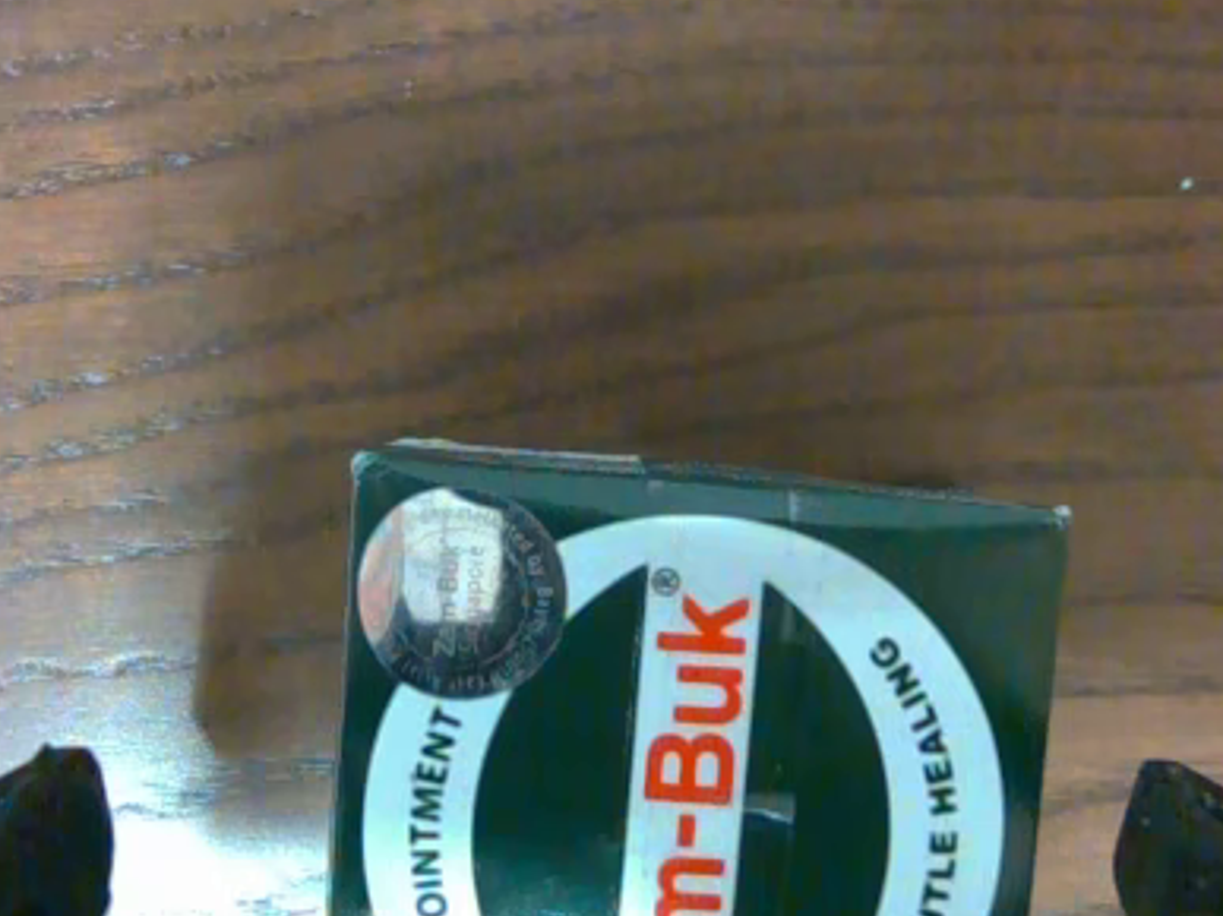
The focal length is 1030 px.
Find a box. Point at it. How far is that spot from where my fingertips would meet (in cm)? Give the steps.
Where the fingertips would meet: pixel (608, 839), depth ≈ 9.5 cm
Box: pixel (699, 668), depth ≈ 8.7 cm
Ahead = object depth - fingertip depth = 8.7 - 9.5 = -0.8 cm
Right of the fingertips ≈ 0.8 cm
Down from the fingertips ≈ -1.8 cm
Distance = √(ahead² + right² + down²) = √((-0.8)² + 0.8² + (-1.8)²) = 2.1 cm
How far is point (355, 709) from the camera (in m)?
0.087
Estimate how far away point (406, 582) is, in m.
0.086
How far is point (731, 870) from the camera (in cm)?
8.8
